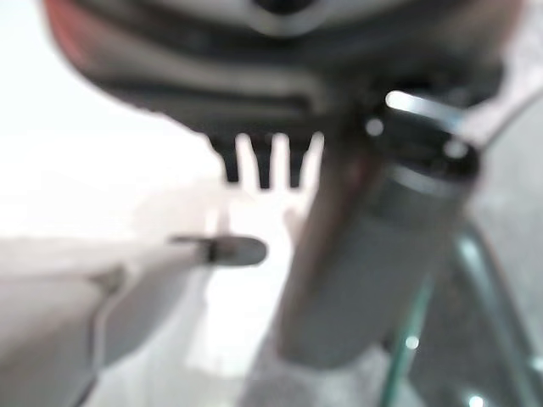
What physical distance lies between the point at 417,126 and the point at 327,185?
23mm

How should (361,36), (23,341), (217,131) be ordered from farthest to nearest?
(23,341), (217,131), (361,36)

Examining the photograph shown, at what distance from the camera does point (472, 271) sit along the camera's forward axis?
170mm

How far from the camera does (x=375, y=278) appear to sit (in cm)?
6.3

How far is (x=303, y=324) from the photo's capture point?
0.08 metres

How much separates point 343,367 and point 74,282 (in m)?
0.15

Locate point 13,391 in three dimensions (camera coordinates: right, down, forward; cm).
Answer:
(-9.7, 6.4, 8.9)

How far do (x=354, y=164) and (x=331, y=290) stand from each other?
3.5cm

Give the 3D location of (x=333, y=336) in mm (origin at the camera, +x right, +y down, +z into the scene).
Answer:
(15, 38, 79)

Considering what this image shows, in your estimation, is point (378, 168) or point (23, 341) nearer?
point (378, 168)

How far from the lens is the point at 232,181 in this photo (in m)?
0.22

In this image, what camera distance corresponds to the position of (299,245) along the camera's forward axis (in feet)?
0.26

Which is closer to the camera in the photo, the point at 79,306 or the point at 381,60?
the point at 381,60

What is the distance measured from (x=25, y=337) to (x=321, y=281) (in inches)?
4.73

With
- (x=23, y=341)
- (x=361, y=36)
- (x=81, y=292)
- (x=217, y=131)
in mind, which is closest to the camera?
(x=361, y=36)

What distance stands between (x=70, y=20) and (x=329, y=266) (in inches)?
2.76

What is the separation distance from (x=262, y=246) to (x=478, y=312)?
36.6 centimetres

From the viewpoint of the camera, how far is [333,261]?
0.219 ft

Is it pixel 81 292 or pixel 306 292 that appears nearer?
pixel 306 292

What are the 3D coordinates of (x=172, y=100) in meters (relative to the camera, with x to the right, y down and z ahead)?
(-0.023, -0.023, 0.053)

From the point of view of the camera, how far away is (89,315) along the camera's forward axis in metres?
0.13

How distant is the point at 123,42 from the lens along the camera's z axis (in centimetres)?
4.1

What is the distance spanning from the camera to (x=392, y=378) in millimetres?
148
